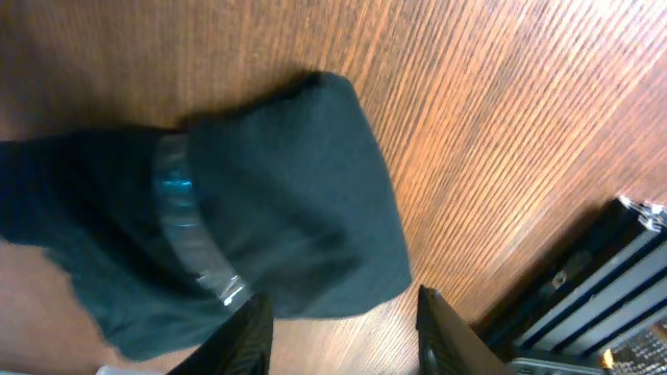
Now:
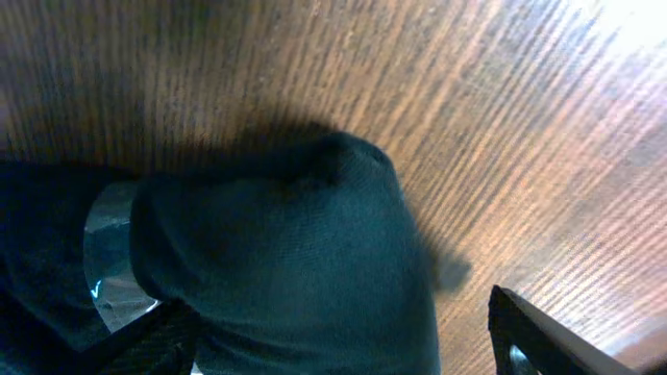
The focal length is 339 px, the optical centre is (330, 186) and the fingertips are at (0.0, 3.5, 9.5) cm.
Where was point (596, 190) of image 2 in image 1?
[482, 105]
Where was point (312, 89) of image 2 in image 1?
[288, 57]
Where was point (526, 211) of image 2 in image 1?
[442, 127]
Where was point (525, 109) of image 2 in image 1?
[424, 56]
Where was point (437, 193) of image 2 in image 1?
[380, 120]
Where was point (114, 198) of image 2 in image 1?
[169, 145]
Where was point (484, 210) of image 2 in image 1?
[414, 129]
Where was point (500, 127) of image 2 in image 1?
[412, 69]
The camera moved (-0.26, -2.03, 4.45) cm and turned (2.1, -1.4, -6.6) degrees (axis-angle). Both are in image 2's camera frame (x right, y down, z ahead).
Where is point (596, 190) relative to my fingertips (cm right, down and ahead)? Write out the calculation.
Same point in image 1: (482, 105)
Lens distortion: small
Corrected for the turn = (482, 105) rotated by (-2.1, 1.4, 6.6) degrees = (499, 136)
Parallax in x = 499 - 596 = -97 px
Pixels from centre = 499 - 330 = 169 px
Depth = (focal length · move right - pixels from centre · move ahead) / parallax = (339 · (-0.26) - 169 · 4.45) / (-97) = (-88.14 - 752.05) / (-97) = -840.19 / (-97) = 8.7 cm
Right of the camera = (x - centre x) · depth / focal length = (596 - 330) · 8.7 / 339 = 6.8 cm
Down from the camera = (y - centre y) · depth / focal length = (190 - 186) · 8.7 / 339 = 0.1 cm
From the fingertips = (right, down, depth) - fingertips = (6.8, 0.1, 8.7) - (0.0, 3.5, 9.5) = (6.8, -3.4, -0.8) cm
Between the fingers? no
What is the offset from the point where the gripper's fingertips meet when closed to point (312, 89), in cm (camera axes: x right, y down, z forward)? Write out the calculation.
Same point in image 1: (288, 57)
Lens distortion: small
Corrected for the turn = (288, 57) rotated by (-2.1, 1.4, 6.6) degrees = (311, 68)
Parallax in y = 68 - 89 = -21 px
Pixels from centre = 68 - 186 = -118 px
Depth = (focal length · move down - pixels from centre · move ahead) / parallax = (339 · (-2.03) - (-118) · 4.45) / (-21) = (-688.17 - (-525.1)) / (-21) = -163.07 / (-21) = 7.8 cm
Right of the camera = (x - centre x) · depth / focal length = (312 - 330) · 7.8 / 339 = -0.4 cm
Down from the camera = (y - centre y) · depth / focal length = (89 - 186) · 7.8 / 339 = -2.2 cm
From the fingertips = (right, down, depth) - fingertips = (-0.4, -2.2, 7.8) - (0.0, 3.5, 9.5) = (-0.4, -5.7, -1.7) cm
Between the fingers? no
